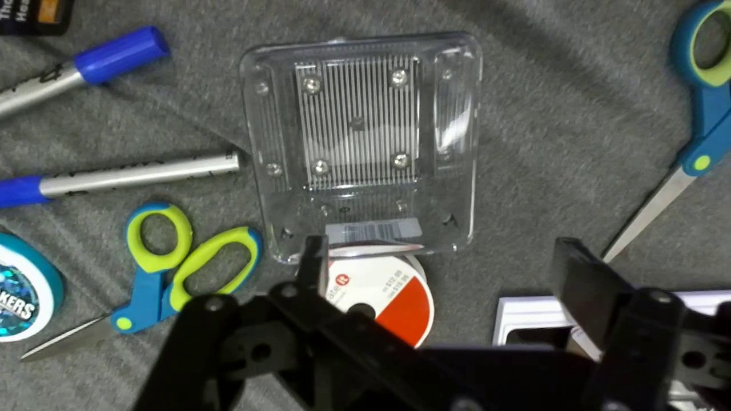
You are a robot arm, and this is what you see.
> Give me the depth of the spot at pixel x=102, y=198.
Roughly 27.0 centimeters
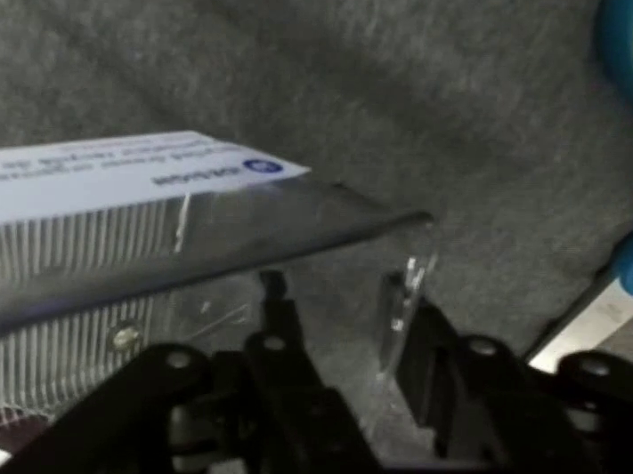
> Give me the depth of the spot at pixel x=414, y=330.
Roughly 15.5 centimeters
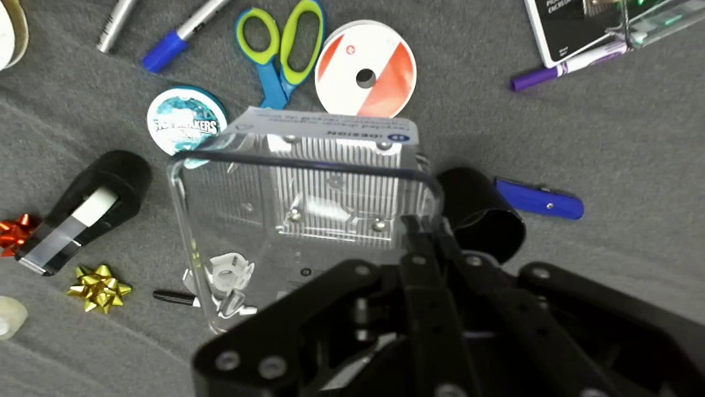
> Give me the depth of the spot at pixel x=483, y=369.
Roughly 8.6 centimeters
